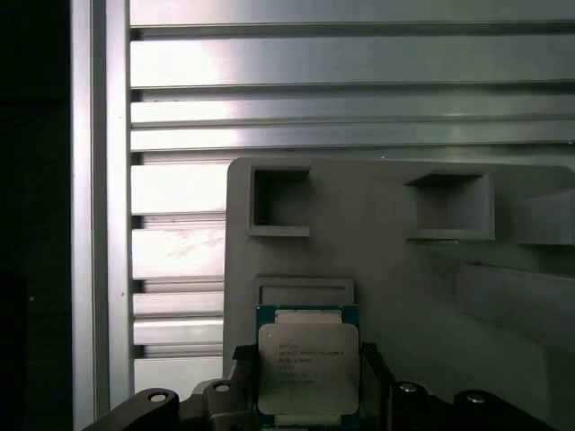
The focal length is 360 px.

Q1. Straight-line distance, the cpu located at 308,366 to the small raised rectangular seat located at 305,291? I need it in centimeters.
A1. It comes to 5.9 cm.

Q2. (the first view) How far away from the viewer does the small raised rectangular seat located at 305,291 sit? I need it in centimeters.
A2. Its depth is about 20.3 cm.

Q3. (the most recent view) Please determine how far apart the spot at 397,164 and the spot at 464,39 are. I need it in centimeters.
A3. It's about 9.6 cm.

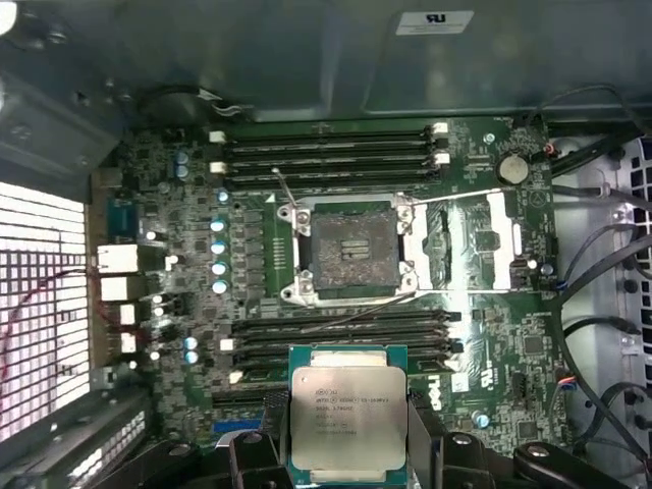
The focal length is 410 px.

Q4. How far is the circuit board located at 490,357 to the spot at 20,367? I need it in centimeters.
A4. Around 27.2 cm.

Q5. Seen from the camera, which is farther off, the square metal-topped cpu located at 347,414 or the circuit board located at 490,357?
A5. The circuit board is farther.

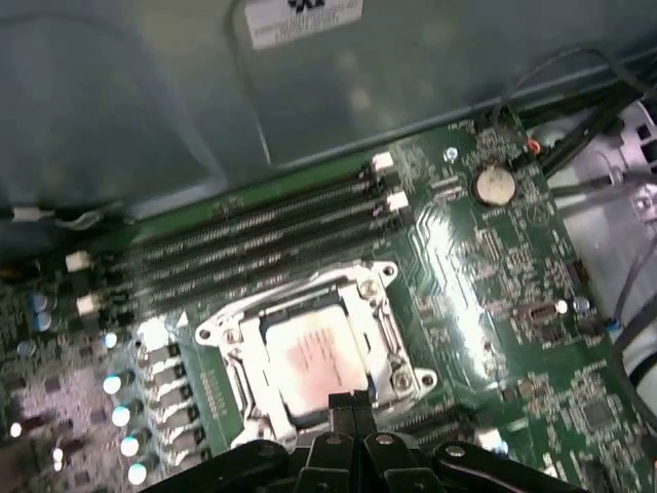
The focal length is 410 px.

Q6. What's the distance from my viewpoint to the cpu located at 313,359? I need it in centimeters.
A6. Maybe 18.9 cm.

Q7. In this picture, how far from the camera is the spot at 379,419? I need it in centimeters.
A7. Maybe 19.3 cm.

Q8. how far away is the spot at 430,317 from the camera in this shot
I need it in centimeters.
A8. 20.1 cm, roughly.

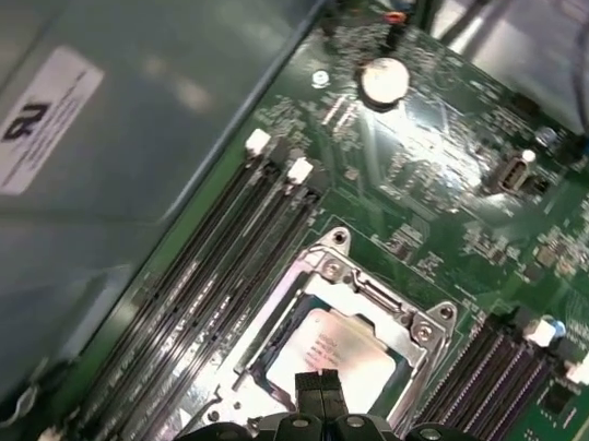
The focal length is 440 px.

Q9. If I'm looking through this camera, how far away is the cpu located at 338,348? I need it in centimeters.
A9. Roughly 17.8 cm.

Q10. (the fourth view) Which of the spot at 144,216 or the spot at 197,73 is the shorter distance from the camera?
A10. The spot at 197,73 sits closer.

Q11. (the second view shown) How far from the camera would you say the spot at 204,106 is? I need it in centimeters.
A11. Maybe 25.1 cm.

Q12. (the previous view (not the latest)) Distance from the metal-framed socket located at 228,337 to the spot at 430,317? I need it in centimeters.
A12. Around 9.9 cm.

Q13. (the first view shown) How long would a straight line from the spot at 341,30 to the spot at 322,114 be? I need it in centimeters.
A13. Roughly 5.7 cm.

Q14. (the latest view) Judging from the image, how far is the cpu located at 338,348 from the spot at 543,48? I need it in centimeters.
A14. Close to 16.9 cm.

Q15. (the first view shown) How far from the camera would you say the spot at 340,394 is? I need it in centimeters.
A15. That's 14.6 cm.

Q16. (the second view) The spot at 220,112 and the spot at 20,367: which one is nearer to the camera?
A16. The spot at 20,367 is closest.

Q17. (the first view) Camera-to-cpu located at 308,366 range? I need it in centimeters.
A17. 14.7 cm or so.

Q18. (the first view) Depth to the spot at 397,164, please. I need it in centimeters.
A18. 21.8 cm, roughly.

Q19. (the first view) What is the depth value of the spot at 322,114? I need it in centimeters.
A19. Maybe 22.6 cm.

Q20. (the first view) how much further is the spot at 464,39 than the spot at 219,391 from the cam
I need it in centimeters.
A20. That's about 12.1 cm.

